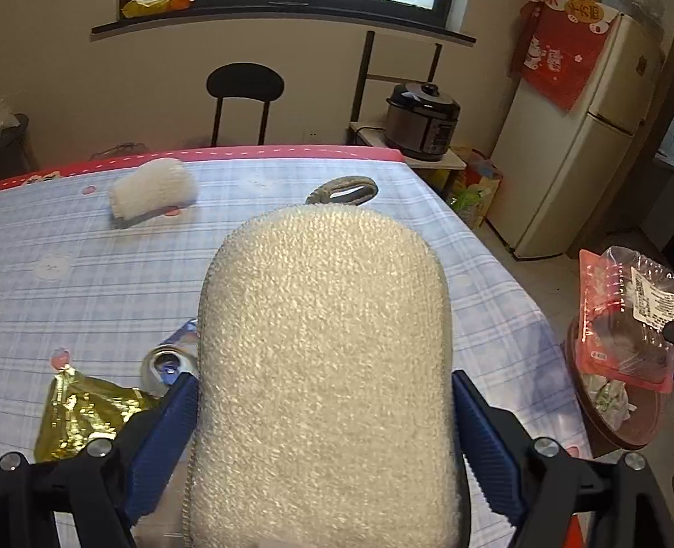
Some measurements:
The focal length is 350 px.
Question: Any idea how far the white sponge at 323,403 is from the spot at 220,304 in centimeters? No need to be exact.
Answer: It's about 5 cm.

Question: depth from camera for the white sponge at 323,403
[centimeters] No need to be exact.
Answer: It's 9 cm away.

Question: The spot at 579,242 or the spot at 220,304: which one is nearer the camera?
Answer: The closer one is the spot at 220,304.

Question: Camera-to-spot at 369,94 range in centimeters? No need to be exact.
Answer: 139 cm, roughly.

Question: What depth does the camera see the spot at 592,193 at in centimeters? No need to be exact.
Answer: The depth is 140 cm.

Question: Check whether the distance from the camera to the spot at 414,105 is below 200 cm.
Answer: yes

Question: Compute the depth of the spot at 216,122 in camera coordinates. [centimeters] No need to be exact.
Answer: About 98 cm.

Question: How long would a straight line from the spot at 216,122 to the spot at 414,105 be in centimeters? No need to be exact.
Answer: Best guess: 68 cm.

